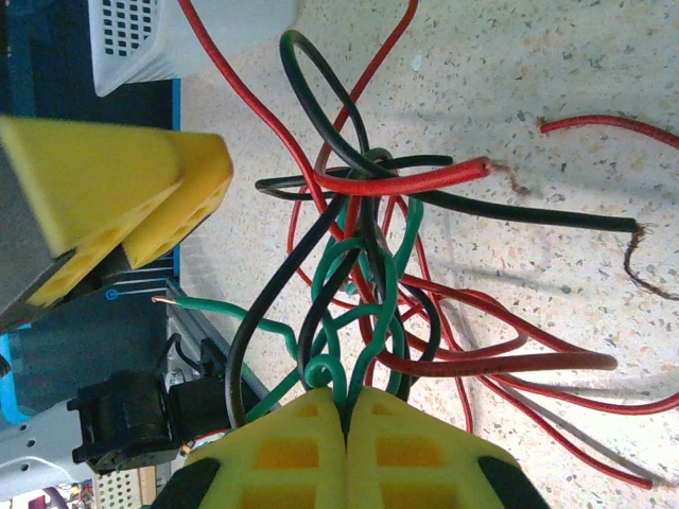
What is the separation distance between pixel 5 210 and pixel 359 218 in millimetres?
86

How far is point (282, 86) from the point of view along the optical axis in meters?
0.337

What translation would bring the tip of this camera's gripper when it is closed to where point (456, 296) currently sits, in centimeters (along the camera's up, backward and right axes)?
(1.7, -9.7, 5.1)

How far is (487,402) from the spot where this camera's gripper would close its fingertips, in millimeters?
131

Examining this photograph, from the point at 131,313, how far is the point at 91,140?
0.670 meters

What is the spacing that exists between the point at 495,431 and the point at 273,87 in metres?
0.305

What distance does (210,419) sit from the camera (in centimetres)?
42.0

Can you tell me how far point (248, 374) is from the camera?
0.440 m

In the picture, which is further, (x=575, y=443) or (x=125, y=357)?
(x=125, y=357)

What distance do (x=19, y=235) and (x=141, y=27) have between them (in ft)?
1.668

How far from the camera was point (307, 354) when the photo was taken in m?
0.097

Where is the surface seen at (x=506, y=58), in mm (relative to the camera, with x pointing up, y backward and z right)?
(86, -178, 71)

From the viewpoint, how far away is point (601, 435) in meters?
0.157

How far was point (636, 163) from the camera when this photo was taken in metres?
0.142

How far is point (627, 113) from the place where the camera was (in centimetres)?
14.3

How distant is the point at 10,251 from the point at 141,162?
0.124ft

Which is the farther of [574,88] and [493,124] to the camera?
[493,124]

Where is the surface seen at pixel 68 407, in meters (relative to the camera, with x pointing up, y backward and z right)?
(-0.137, -0.377, -0.250)

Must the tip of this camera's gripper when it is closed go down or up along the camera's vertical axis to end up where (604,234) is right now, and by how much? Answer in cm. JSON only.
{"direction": "up", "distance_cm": 4.3}

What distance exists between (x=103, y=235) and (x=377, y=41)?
0.200 meters

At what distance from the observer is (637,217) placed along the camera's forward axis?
0.143m

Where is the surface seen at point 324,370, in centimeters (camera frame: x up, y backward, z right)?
(-2.5, -9.3, -0.4)

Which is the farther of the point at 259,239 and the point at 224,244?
the point at 224,244

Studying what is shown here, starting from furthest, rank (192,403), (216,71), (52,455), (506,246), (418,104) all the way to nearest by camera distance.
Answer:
(216,71)
(192,403)
(52,455)
(418,104)
(506,246)

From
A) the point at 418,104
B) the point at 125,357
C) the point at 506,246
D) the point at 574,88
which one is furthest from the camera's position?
the point at 125,357

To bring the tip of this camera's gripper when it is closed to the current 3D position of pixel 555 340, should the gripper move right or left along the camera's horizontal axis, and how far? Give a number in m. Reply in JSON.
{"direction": "right", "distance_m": 0.083}

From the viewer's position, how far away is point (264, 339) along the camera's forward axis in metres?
0.402
